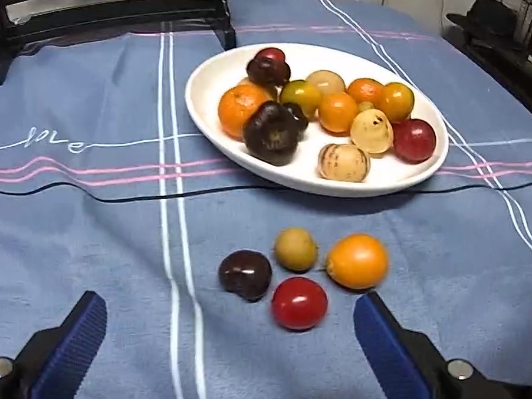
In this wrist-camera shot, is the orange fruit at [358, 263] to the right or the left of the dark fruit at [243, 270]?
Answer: Right.
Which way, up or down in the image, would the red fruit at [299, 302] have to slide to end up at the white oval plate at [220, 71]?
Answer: Up.
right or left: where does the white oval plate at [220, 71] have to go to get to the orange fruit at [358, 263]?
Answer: Right.
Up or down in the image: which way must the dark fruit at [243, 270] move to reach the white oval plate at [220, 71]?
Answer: Up.
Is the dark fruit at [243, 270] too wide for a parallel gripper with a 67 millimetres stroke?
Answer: No.
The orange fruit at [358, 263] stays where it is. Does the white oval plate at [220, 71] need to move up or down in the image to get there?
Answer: Down.
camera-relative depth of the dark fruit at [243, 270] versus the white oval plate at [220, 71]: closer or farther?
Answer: Closer.
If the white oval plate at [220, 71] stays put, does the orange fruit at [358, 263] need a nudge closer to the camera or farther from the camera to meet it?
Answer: Farther.
